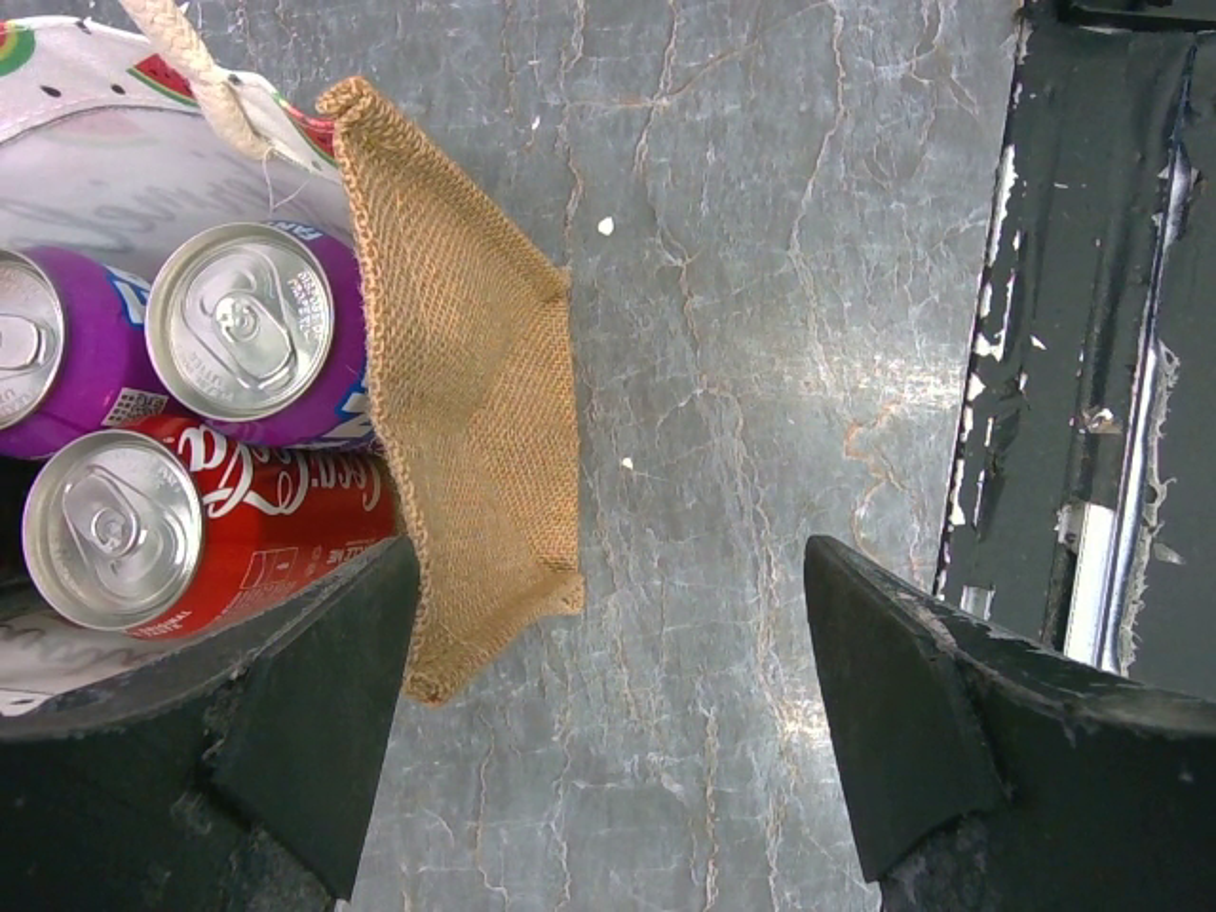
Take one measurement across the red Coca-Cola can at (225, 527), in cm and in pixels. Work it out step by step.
Real span ≈ 11.7 cm
Edges: (23, 527), (394, 527)
Span in the image = 394 - 23 = 371 px
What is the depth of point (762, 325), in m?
0.29
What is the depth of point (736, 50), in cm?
30.3
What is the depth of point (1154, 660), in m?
0.27
